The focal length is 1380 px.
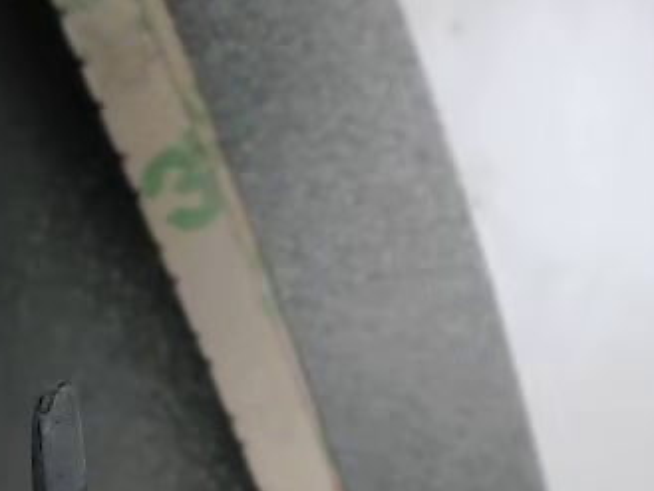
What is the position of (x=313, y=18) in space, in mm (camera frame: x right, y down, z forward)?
(-2, -36, 214)

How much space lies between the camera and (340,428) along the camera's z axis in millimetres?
234

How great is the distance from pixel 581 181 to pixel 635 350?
3.4 cm

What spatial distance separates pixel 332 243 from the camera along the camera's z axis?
0.23 m

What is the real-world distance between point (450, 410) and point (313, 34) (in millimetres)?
70

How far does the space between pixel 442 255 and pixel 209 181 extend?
5.5cm

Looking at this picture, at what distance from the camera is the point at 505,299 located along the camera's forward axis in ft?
0.76

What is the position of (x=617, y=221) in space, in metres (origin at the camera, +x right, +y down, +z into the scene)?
(0.050, -0.004, 0.231)

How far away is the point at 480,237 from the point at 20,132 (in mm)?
77

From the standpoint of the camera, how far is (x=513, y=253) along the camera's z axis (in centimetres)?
23.0

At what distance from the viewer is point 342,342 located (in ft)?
0.75

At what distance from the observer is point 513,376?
0.24 meters

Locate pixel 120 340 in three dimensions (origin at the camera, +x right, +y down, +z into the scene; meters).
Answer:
(-0.033, 0.015, 0.219)

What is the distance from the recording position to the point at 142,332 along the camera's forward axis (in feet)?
0.72

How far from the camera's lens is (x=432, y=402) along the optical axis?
0.773 ft

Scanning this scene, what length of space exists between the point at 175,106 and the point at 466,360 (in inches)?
3.06

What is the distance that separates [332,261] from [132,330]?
35 millimetres

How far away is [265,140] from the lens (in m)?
0.22
